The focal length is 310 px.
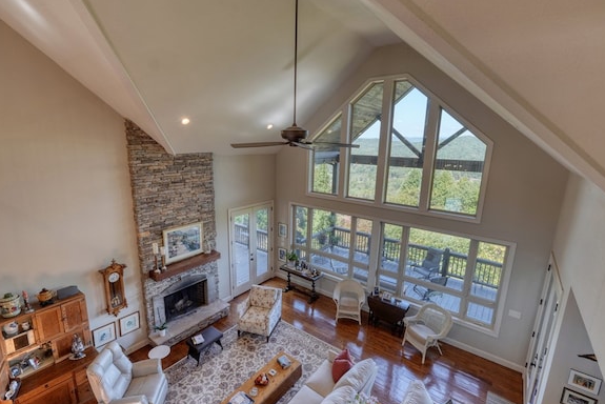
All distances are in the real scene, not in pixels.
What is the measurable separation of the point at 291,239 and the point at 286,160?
2.12 m

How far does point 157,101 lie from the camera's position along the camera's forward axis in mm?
4179

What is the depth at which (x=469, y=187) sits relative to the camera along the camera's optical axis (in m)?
5.66

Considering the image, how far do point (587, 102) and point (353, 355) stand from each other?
5438mm

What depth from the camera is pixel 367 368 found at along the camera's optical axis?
4280mm

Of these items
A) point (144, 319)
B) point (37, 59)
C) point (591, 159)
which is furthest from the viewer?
point (144, 319)

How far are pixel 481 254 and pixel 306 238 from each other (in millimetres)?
3986

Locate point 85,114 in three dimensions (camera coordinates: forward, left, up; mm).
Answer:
(4632, 3289, 1331)

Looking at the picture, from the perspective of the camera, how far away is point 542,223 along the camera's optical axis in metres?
5.01

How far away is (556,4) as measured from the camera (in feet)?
4.10

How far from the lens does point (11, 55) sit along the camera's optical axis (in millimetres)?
3887

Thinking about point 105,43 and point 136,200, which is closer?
point 105,43

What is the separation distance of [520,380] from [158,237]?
22.8ft

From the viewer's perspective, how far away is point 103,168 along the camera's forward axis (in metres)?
4.95

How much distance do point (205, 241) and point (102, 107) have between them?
3175mm

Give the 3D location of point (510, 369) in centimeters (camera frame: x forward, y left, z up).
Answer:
(558, -376, -303)

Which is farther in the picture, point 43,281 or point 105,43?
point 43,281

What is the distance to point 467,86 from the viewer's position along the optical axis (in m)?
3.51

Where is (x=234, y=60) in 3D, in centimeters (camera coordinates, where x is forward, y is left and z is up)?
(412, 92, 190)

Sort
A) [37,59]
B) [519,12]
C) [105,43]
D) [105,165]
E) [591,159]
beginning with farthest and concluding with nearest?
1. [105,165]
2. [37,59]
3. [105,43]
4. [591,159]
5. [519,12]

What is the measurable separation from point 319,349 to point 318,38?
17.9ft

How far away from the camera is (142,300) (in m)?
5.79

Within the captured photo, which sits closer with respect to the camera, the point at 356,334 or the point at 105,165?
the point at 105,165
